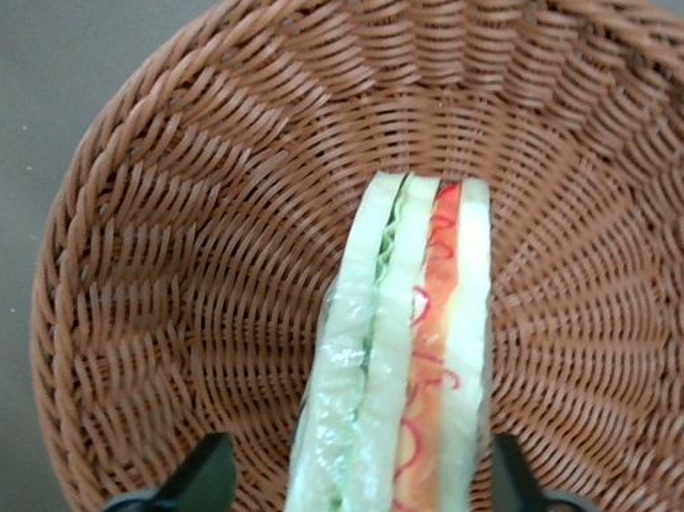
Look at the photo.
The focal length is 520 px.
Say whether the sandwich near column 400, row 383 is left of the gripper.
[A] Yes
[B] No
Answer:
B
